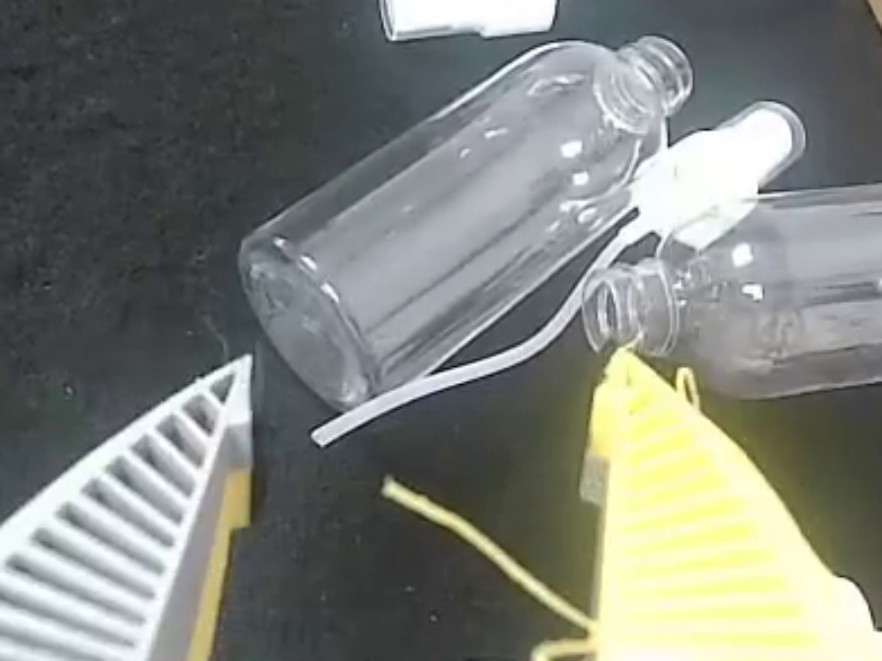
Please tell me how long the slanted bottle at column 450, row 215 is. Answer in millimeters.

111

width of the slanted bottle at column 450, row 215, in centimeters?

4.0

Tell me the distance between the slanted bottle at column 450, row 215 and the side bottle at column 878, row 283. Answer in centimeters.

8.4

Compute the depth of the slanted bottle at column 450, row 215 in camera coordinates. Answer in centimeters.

19.4

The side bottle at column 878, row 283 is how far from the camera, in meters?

0.198

